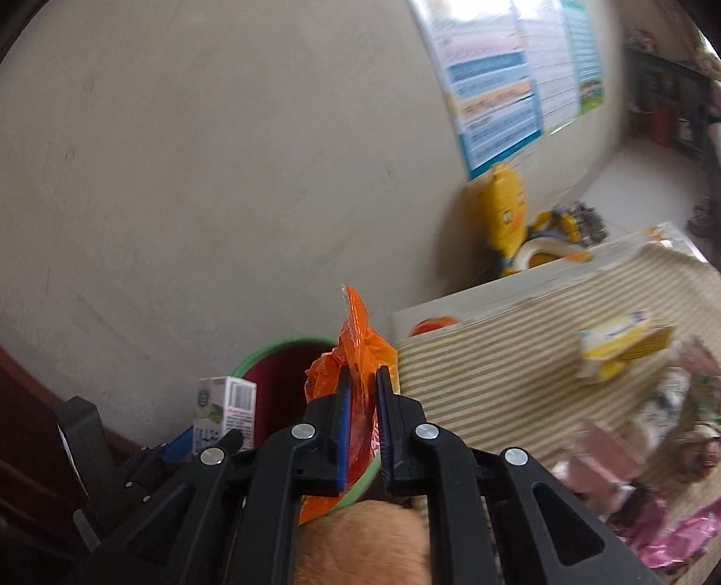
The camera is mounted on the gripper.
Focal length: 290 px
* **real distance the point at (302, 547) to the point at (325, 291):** 472 mm.
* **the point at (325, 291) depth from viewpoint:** 590 mm.
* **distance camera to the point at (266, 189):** 429 mm.
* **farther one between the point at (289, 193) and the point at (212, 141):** The point at (289, 193).
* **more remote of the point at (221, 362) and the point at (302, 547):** The point at (221, 362).
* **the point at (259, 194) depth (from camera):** 428 mm.
